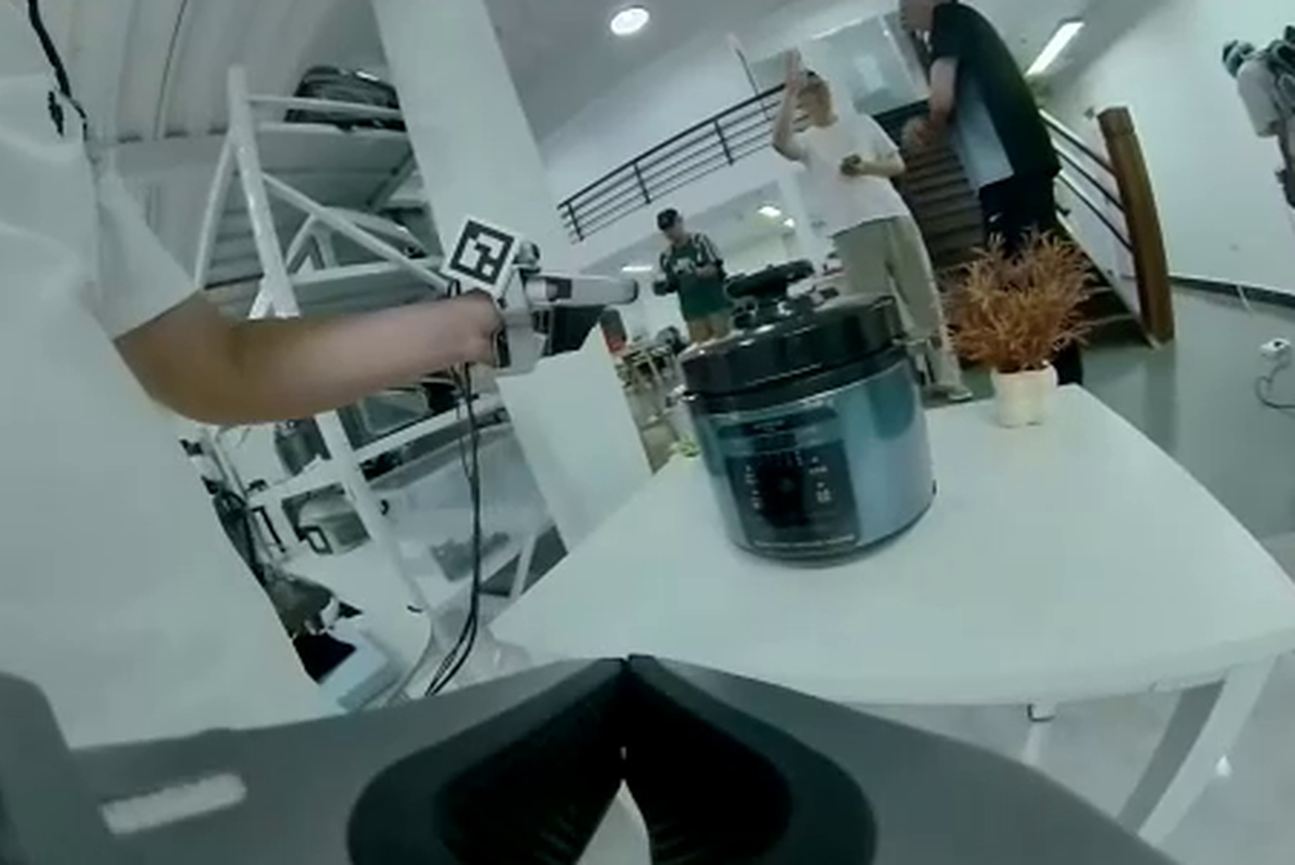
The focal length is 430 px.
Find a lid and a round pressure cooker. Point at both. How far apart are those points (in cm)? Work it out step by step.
Lid: at (799, 346), depth ≈ 34.3 cm
Round pressure cooker: at (808, 418), depth ≈ 34.5 cm
Difference across the image ≈ 6.0 cm
Depth difference = 34.5 − 34.3 = 0.2 cm
Straight-line distance = √(difference across the image² + depth difference²) = √(6.0² + 0.2²) = 6.0 cm
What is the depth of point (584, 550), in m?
0.67
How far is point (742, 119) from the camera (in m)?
5.27
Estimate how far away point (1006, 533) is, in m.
0.34
